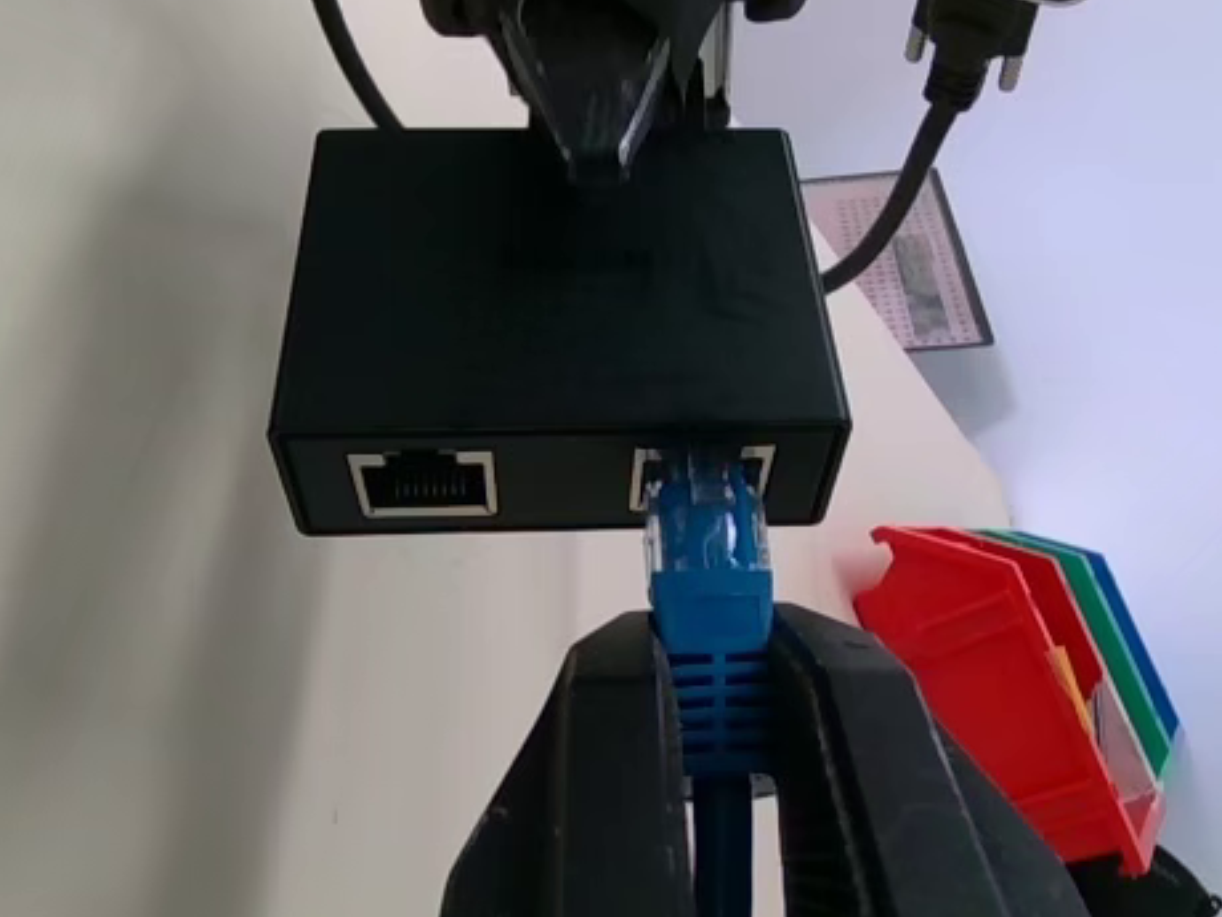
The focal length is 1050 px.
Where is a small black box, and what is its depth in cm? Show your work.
Pixel: (559, 325)
Opposite edges: (285, 333), (830, 333)
Span in pixels = 830 − 285 = 545 px
True span ≈ 6.3 cm
Distance from the camera = focal length × true span / span in pixels = 1050 × 6.3 / 545 = 12.1 cm
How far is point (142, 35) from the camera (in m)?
0.26
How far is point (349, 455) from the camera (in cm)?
11.5
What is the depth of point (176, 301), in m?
0.23
